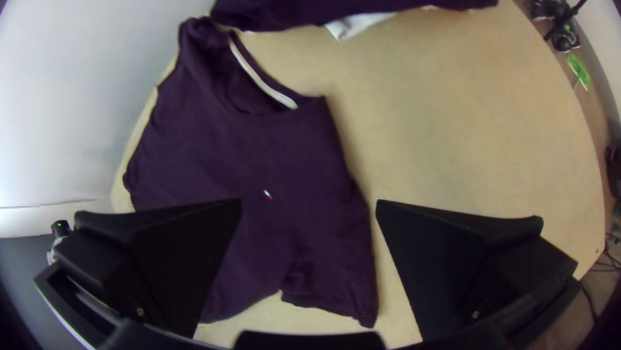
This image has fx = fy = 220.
A straight line from the spot at (237, 273) to the pale neckband at (261, 84) would be 29.6 centimetres long.
The camera is separated from the pale neckband at (261, 84) by 27.6 centimetres.
Between the spot at (488, 41) and the spot at (203, 152), the one more in the foreground is the spot at (488, 41).
From the camera's viewpoint, the farther of the spot at (295, 265) and the spot at (188, 173) is the spot at (188, 173).
The depth of the spot at (186, 30) is 27.2 centimetres.
